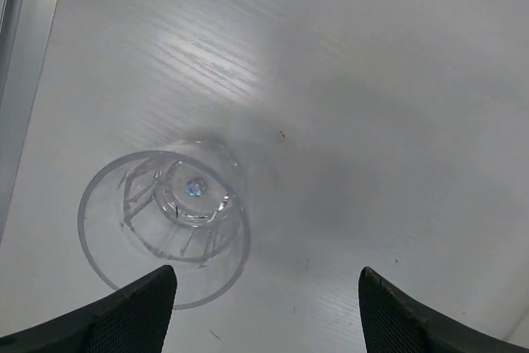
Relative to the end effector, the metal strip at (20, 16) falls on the left.
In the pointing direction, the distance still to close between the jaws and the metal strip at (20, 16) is six inches.
